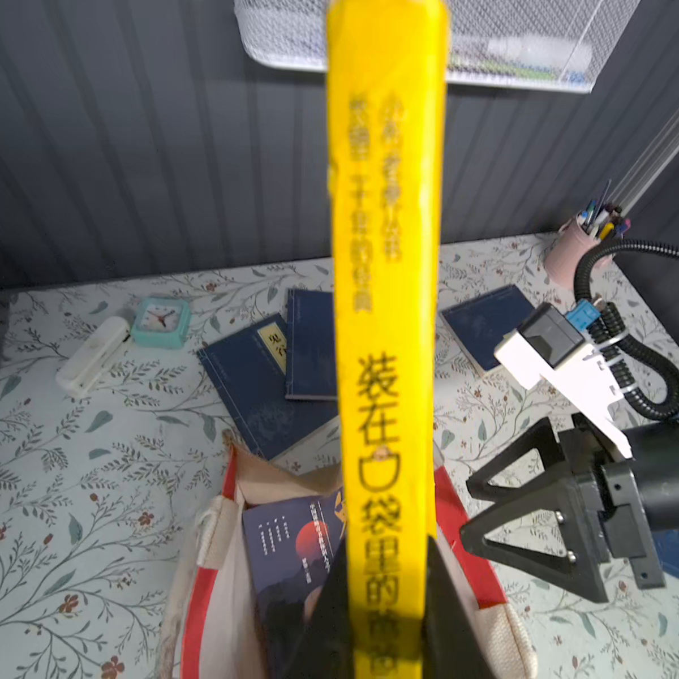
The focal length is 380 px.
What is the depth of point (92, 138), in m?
0.438
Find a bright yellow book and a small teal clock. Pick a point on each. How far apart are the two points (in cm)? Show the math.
Bright yellow book: at (386, 264), depth ≈ 5.3 cm
Small teal clock: at (162, 320), depth ≈ 53.6 cm
Gap across the image ≈ 31.4 cm
Depth gap = 53.6 - 5.3 = 48.3 cm
Distance = √(gap across the image² + depth gap²) = √(31.4² + 48.3²) = 57.6 cm
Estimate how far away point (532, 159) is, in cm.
68.7
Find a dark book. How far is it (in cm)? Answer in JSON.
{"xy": [294, 540], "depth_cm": 39.5}
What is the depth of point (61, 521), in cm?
41.8
